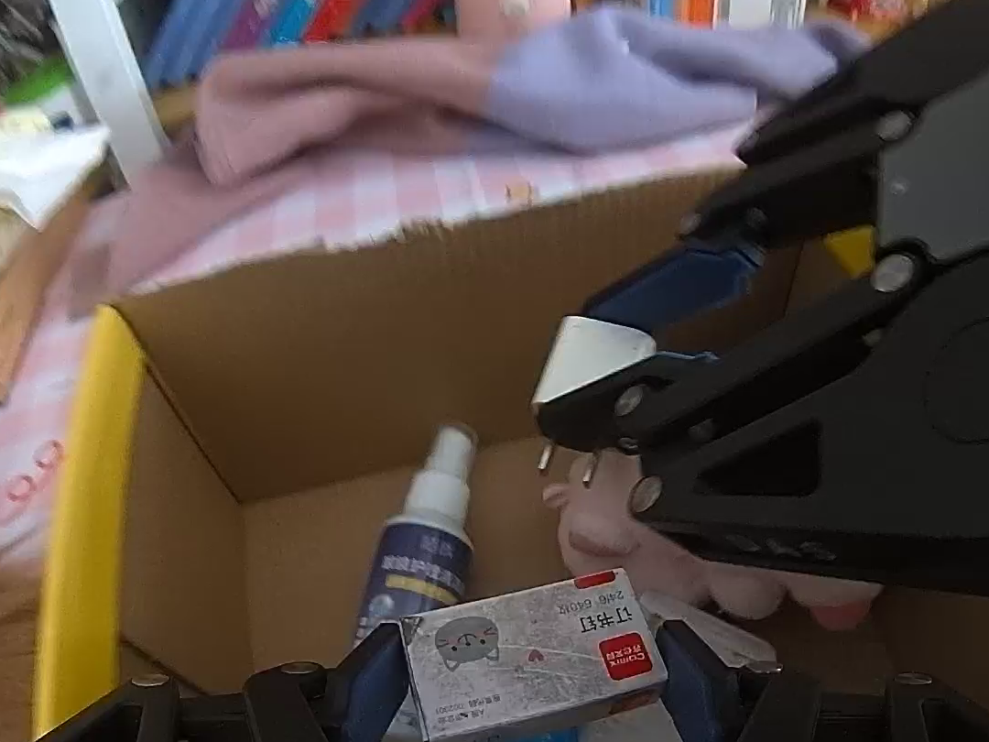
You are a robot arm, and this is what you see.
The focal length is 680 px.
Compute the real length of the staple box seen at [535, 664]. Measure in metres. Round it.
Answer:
0.05 m
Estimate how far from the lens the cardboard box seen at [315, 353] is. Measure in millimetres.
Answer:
214 mm
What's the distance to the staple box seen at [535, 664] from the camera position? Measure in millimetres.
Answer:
136 mm
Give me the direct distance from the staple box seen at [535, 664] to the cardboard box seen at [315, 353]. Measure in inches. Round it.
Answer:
5 in
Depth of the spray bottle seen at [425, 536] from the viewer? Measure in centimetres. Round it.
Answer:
22 cm
